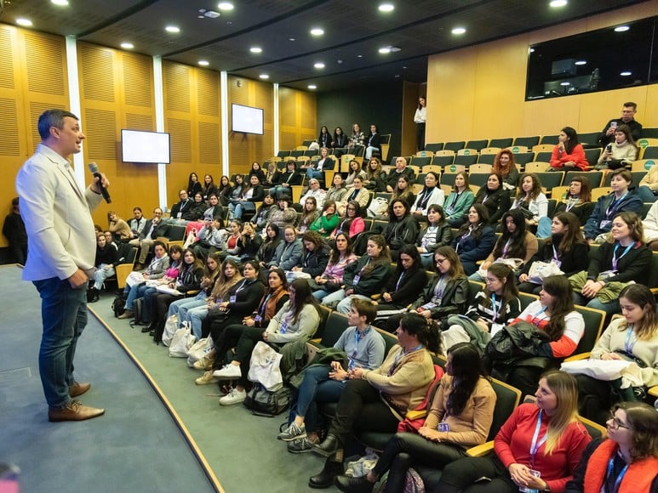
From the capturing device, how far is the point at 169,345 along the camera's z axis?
4.40m

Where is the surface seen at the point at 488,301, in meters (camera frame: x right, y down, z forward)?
(1.09, 0.38, 3.12)

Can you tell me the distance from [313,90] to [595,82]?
8.14m

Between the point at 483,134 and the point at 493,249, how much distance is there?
19.4 feet

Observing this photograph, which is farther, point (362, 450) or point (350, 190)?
point (350, 190)

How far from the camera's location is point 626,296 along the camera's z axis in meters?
2.34

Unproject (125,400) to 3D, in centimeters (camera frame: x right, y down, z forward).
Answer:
(-131, 99, 291)

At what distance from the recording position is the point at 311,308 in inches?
135

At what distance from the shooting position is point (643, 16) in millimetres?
6932

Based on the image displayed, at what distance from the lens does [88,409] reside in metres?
2.62

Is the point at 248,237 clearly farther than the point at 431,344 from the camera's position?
Yes

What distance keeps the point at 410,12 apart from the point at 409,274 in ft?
16.7

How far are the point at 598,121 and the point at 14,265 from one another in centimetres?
1024

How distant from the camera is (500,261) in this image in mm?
3833

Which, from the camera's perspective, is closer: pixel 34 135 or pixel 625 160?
pixel 625 160

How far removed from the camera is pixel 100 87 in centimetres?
919

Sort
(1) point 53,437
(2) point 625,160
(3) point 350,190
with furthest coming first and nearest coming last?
(3) point 350,190 > (2) point 625,160 > (1) point 53,437

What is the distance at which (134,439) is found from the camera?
2.48 meters

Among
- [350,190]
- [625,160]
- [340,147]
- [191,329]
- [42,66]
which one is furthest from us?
[340,147]

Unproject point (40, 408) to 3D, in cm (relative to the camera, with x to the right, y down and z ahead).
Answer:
(-172, 97, 269)

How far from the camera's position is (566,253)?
351 cm

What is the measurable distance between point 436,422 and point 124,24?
8.25 m

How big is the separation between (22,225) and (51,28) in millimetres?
3571
